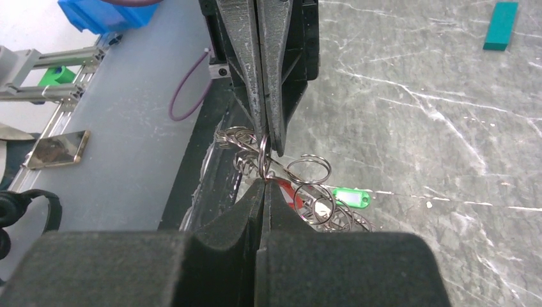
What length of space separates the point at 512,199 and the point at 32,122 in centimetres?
100.8

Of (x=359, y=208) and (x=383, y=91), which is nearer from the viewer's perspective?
(x=359, y=208)

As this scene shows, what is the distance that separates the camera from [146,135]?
0.535m

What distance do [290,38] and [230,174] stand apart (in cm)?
29.1

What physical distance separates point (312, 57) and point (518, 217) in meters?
0.284

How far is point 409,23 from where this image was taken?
440 mm

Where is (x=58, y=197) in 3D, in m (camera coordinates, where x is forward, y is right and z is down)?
(0.540, -0.428, 0.090)

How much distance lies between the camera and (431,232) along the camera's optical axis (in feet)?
1.016

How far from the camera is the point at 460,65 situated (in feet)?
1.251

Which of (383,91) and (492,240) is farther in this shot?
(383,91)

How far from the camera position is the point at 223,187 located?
0.426 m

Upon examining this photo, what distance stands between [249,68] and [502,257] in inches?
12.58

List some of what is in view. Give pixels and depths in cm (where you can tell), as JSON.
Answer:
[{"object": "green-tagged key", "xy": [352, 197], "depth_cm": 35.3}, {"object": "red-tagged key", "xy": [289, 194]}]

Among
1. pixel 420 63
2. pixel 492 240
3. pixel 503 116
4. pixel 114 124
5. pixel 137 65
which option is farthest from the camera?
pixel 137 65

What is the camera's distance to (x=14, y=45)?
838 millimetres

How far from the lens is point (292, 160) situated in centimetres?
40.8

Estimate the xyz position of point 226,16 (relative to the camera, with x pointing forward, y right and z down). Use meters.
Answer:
(0.141, -0.025, -0.069)

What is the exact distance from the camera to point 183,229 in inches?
16.37
